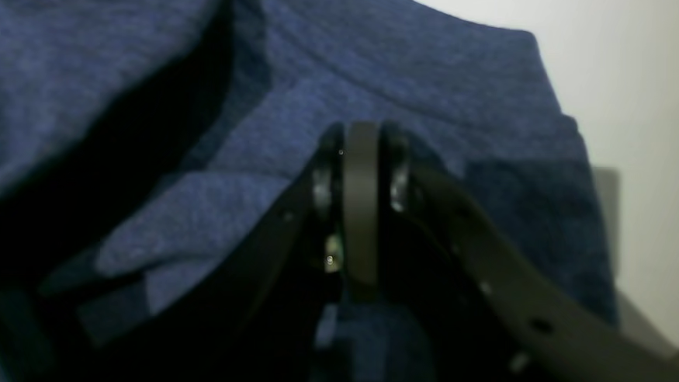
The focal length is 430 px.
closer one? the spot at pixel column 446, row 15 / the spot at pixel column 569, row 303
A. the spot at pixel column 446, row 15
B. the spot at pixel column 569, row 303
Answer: B
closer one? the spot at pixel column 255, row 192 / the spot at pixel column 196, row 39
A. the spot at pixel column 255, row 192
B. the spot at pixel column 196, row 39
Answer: B
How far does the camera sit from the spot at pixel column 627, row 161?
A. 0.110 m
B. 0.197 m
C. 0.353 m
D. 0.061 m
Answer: A
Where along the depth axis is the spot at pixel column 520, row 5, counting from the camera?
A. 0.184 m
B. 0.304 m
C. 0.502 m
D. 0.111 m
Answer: D
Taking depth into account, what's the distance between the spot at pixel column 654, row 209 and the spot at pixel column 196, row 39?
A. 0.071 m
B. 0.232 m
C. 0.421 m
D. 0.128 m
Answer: D
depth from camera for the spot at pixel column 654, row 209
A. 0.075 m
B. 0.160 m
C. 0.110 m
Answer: C
